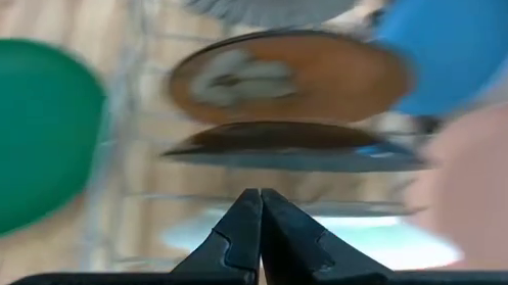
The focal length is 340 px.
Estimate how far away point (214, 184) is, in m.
0.41
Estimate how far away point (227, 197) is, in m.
0.40
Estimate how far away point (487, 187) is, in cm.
31.9
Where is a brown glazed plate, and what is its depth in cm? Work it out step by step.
Position in the image: (352, 76)
Edge pixels: (168, 78), (411, 74)
Size in the image = √((411 - 168)² + (78 - 74)²) = 243 px
Real size ≈ 20.4 cm
Distance from the camera = focal length · real size / size in the image = 340 · 20.4 / 243 = 28.5 cm
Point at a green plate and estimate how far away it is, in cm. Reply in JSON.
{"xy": [8, 98], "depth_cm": 40.5}
